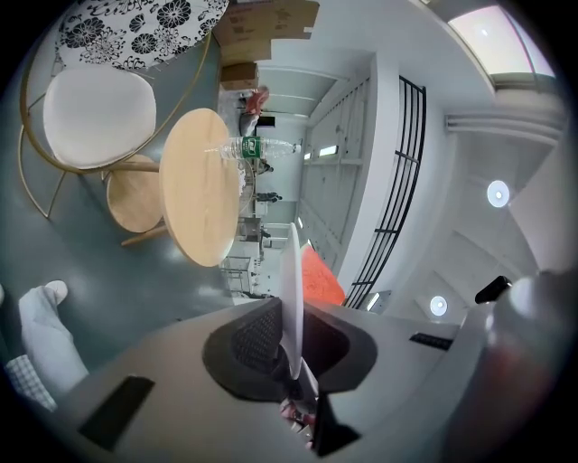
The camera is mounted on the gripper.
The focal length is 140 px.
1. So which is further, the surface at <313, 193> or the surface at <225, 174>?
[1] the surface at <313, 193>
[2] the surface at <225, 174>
[1]
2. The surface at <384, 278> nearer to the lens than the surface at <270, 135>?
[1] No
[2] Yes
[2]
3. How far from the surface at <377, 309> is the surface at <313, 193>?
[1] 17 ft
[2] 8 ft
[1]
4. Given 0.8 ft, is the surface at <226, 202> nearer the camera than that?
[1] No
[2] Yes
[1]
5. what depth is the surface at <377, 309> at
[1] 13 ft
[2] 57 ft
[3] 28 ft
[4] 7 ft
[1]
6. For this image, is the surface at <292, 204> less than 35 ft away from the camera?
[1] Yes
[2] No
[1]
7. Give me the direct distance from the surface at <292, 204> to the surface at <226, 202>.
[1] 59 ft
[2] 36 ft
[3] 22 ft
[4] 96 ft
[3]
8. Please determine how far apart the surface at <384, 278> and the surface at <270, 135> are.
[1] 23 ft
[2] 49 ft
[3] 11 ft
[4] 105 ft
[1]
